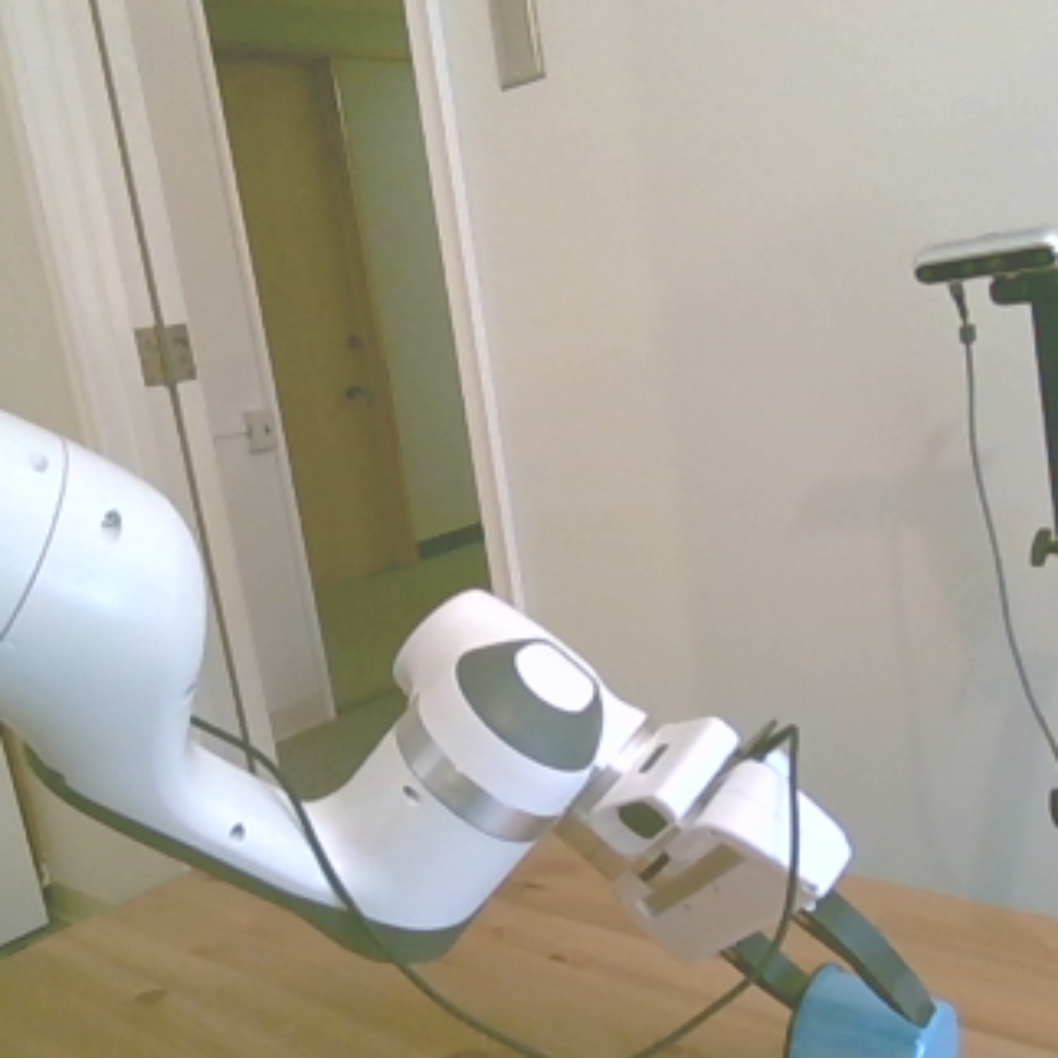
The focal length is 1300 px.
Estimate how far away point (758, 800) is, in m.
0.66
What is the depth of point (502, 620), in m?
0.72
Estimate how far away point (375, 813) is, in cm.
64.5
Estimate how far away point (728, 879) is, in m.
0.70
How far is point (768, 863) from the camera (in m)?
0.67
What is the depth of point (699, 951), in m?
0.79
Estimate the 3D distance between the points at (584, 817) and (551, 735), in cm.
10.3
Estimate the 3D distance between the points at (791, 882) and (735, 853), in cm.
3.6
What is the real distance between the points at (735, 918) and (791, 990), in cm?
7.3
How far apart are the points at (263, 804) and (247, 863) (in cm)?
3.1
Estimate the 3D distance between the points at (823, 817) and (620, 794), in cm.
10.9
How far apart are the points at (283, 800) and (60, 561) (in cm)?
21.0
